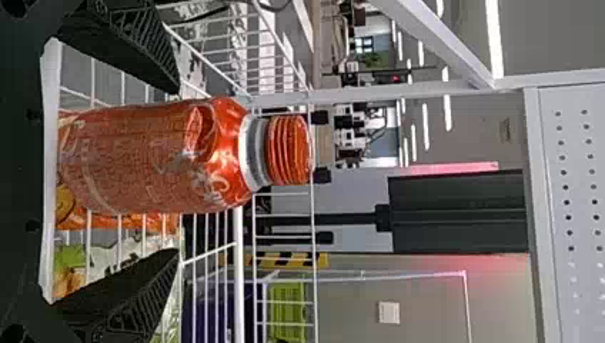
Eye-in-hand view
Q: Width of the orange bottle please. Measure in millimetres. A rough figure will do.
A: 58
Q: How long is the orange bottle in reality? Measure in millimetres. A rough figure will do.
A: 137
Q: I want to know how far the orange bottle is from the camera. Measure in millimetres. A rough figure will do.
A: 151
